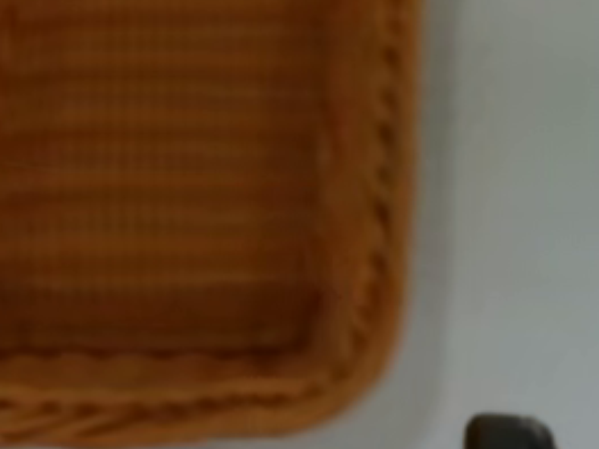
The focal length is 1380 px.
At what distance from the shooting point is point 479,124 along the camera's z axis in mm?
471

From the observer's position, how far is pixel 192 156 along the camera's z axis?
0.487 m

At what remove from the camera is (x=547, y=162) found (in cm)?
46.3

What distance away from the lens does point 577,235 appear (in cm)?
45.4

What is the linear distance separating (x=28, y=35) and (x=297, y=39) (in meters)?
0.100

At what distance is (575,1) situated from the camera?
1.573ft

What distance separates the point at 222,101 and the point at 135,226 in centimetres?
5.4

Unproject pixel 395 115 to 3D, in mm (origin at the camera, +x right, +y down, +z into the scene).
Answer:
(28, -32, 404)

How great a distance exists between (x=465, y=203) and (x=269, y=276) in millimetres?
70

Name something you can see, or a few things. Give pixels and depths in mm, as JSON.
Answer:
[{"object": "brown basket", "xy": [103, 33], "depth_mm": 507}]

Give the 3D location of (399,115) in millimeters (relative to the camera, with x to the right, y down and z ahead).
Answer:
(29, -32, 404)

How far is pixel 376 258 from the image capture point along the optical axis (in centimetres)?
39.0

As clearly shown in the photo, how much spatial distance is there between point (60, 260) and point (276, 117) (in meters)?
0.090

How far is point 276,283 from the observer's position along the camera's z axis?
0.467 meters

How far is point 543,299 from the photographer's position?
449 mm
